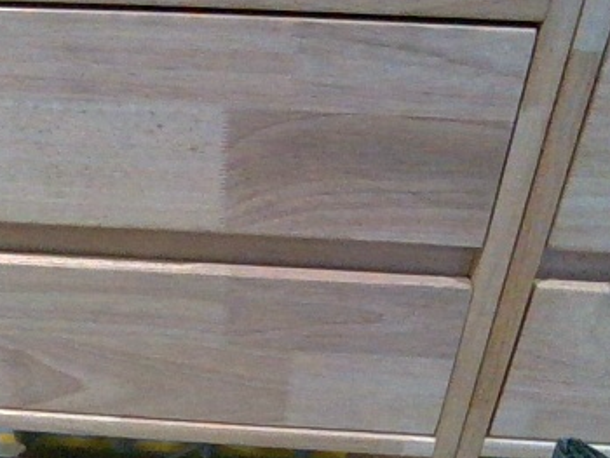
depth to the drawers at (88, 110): 39.8 cm
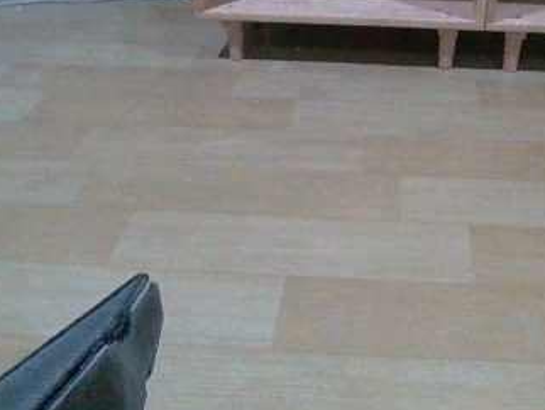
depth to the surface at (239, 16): 143.3 cm
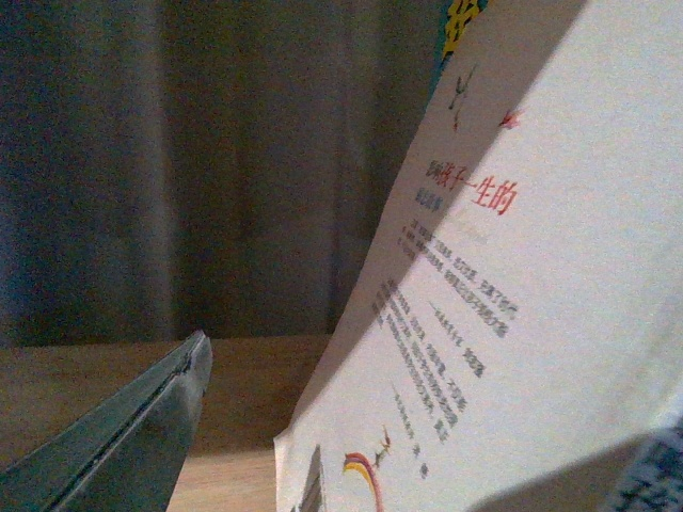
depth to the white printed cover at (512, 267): 8.4 cm
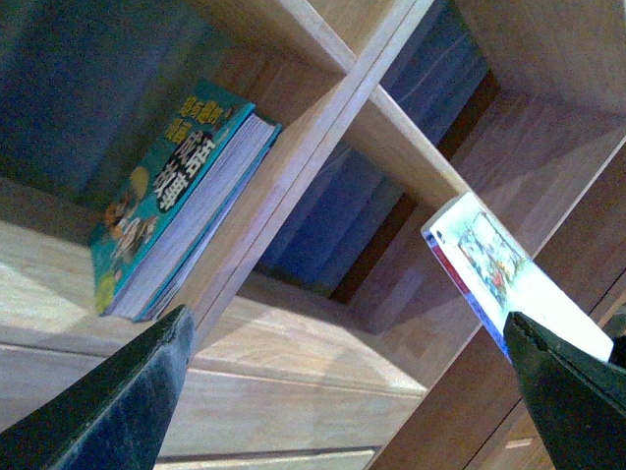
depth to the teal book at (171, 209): 36.6 cm
